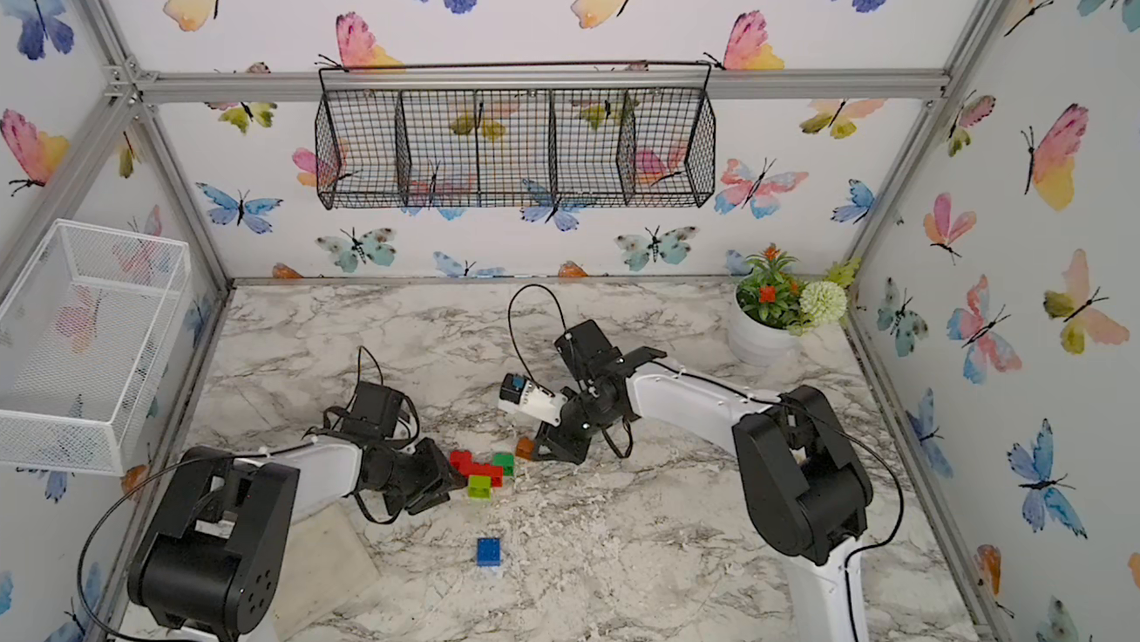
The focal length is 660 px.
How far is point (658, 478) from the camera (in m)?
0.980
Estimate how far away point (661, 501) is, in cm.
95.7
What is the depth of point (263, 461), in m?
0.551
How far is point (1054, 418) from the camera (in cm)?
80.9
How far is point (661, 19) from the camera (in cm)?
90.9
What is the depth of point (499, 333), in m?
1.167
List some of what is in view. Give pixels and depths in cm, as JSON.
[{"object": "blue lego brick", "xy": [490, 549], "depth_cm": 89.1}, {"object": "black wire basket", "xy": [430, 133], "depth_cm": 99.2}, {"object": "white mesh basket", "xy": [79, 348], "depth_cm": 88.5}, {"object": "potted flower plant", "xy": [770, 310], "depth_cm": 100.7}]
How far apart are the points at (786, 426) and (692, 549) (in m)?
0.365
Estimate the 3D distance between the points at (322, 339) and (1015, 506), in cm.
105.4
